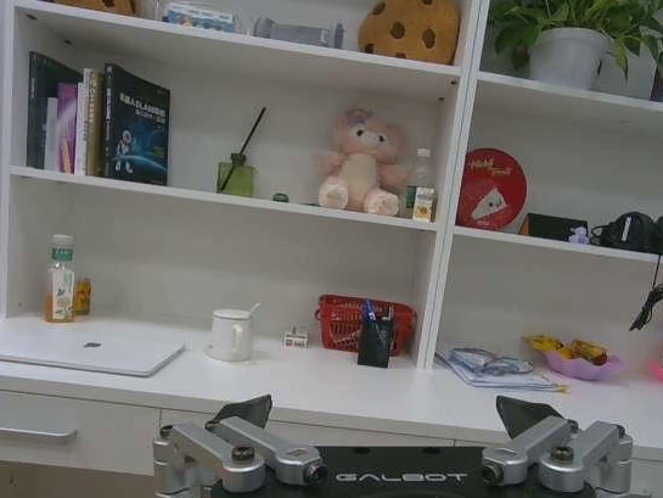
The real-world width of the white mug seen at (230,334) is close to 8.2 cm.
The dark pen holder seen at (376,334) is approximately 7.0 cm in width.
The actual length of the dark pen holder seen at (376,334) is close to 10.5 cm.
